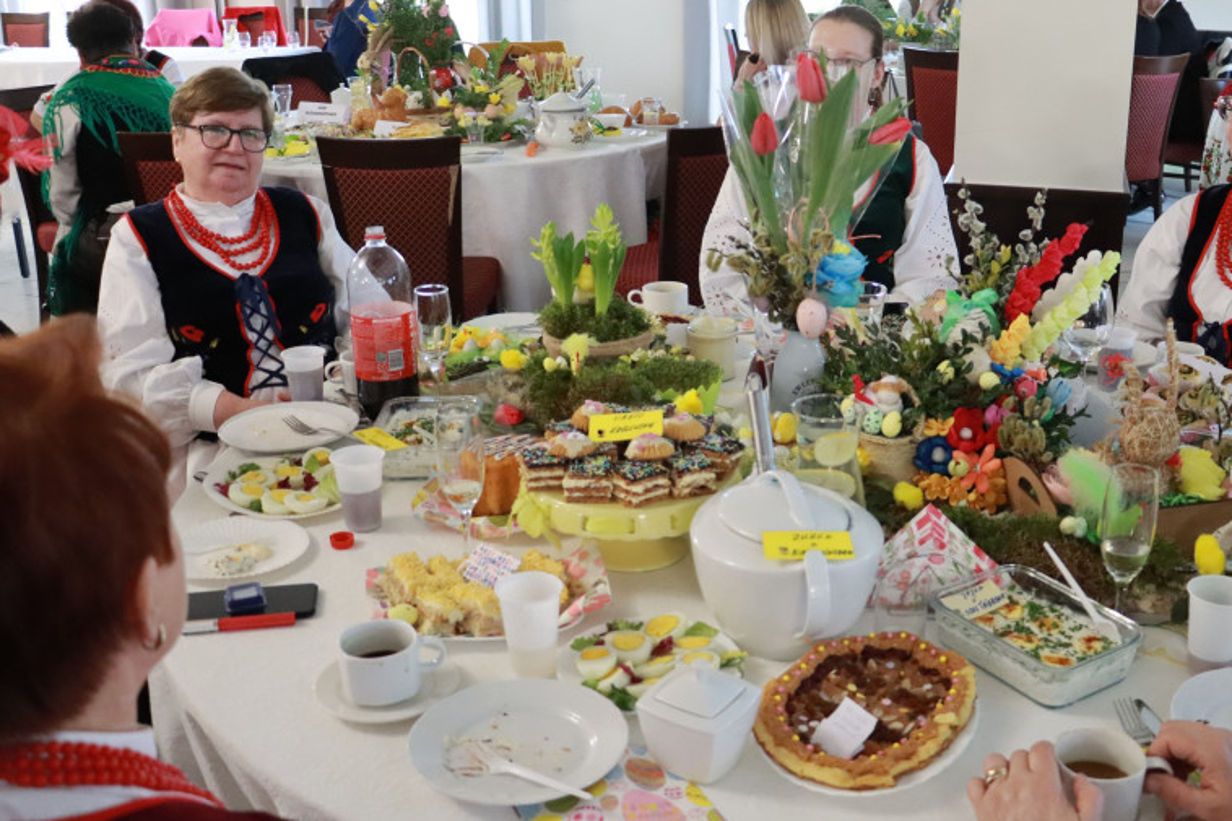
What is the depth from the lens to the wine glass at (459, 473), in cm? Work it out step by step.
Edges: (462, 395), (468, 550)
Physical span parallel to the image plane: about 21.5 cm
Span in pixels = sqrt((468 - 462)^2 + (550 - 395)^2) = 155 px
Focal length: about 1210 px
Distance from the camera = focal length * physical span / span in pixels = 1210 * 21.5 / 155 = 167.8 cm
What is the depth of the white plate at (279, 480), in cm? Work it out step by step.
Edges: (202, 484), (336, 484)
Physical span parallel to the image plane: about 20.5 cm
Span in pixels = 336 - 202 = 134 px
Distance from the camera = focal length * physical span / span in pixels = 1210 * 20.5 / 134 = 185.1 cm
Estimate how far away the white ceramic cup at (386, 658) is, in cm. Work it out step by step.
Edges: (339, 654), (446, 654)
Physical span parallel to the image plane: about 11.3 cm
Span in pixels = 446 - 339 = 107 px
Distance from the camera = focal length * physical span / span in pixels = 1210 * 11.3 / 107 = 127.8 cm
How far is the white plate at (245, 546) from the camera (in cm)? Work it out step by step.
Edges: (184, 556), (310, 536)
Physical span parallel to the image plane: about 17.4 cm
Span in pixels = sqrt((310 - 184)^2 + (556 - 536)^2) = 128 px
Distance from the camera = focal length * physical span / span in pixels = 1210 * 17.4 / 128 = 164.5 cm
